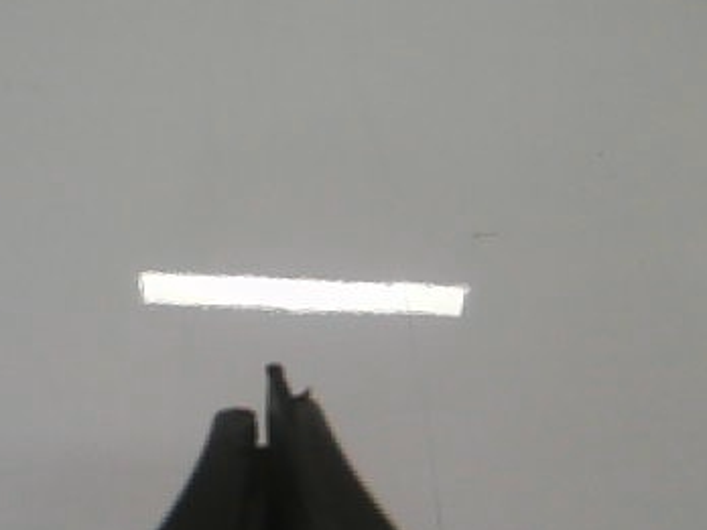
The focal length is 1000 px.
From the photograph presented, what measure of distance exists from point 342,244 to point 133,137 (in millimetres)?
87

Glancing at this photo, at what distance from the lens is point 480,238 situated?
1.221 ft

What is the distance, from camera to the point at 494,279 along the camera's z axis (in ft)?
1.22

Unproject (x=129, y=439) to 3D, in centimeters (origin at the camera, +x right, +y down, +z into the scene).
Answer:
(-7.9, 6.1, 35.0)

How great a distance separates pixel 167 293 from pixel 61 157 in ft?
0.21

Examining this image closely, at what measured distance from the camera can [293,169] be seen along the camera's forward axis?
1.207 ft

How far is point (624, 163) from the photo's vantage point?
0.38 m

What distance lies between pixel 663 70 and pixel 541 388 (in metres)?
0.13

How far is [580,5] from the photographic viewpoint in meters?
0.39

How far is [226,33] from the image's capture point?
1.220 ft

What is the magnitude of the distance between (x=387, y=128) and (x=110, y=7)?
114 millimetres

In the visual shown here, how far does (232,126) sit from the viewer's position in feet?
1.21

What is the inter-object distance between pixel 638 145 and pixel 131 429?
0.698ft

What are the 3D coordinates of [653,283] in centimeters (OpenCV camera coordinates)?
(10.8, 0.6, 37.7)

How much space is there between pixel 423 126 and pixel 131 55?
0.11 metres

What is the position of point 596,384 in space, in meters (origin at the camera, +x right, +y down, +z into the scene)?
(0.085, 0.042, 0.371)

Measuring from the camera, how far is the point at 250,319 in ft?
1.18

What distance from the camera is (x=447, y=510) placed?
360 mm
